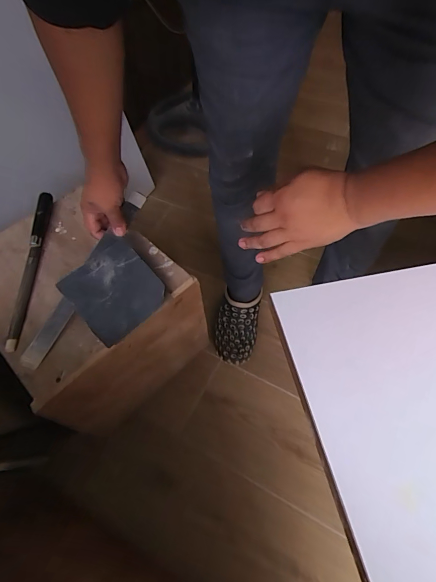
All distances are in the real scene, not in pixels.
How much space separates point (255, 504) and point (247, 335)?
1.218 ft

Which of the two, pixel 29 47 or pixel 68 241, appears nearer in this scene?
pixel 68 241

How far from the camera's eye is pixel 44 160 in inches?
43.08

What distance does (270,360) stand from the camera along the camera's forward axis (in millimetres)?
812

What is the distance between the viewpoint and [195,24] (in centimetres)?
43.0

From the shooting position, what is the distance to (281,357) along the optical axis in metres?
0.821

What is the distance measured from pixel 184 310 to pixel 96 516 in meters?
0.420

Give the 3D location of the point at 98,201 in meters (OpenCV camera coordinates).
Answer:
(-0.185, -0.139, 0.518)

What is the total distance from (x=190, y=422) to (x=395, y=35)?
771mm

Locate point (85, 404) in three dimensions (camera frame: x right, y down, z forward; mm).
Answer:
(-231, 197, 585)

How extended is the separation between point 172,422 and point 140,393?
0.112 m

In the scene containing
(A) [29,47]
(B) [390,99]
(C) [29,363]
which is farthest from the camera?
(A) [29,47]

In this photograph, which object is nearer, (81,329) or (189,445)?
(81,329)

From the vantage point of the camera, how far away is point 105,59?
0.394m

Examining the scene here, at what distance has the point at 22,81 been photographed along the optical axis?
1031mm

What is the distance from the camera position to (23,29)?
41.15 inches

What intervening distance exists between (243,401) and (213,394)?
0.244 ft

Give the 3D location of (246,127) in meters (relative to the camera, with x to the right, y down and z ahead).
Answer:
(0.043, -0.245, 0.496)

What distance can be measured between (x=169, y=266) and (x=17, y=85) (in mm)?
896

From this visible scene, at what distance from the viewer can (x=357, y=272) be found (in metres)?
0.726

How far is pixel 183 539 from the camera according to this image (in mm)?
682

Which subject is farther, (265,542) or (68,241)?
(265,542)

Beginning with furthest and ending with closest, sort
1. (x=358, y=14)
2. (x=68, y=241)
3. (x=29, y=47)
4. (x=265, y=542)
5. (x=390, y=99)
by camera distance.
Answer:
(x=29, y=47) → (x=265, y=542) → (x=68, y=241) → (x=390, y=99) → (x=358, y=14)
